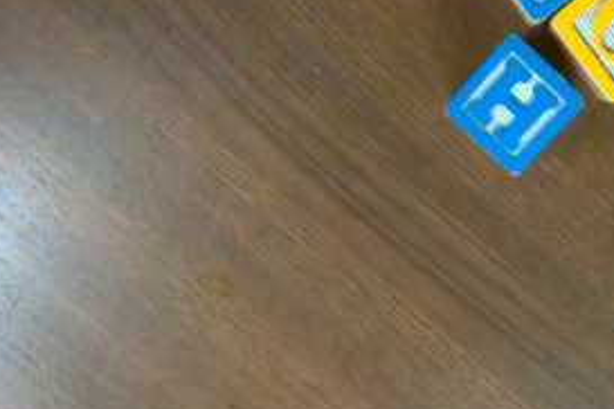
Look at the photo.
Estimate depth: the blue-faced wooden letter cube seen at (513, 106). Answer in centimeters. From the viewpoint of this photo, the blue-faced wooden letter cube seen at (513, 106) is 21.6 cm away.
Edge to edge, how wide is the blue-faced wooden letter cube seen at (513, 106)? Answer in centimeters. The span of the blue-faced wooden letter cube seen at (513, 106) from edge to edge is 3.0 cm.
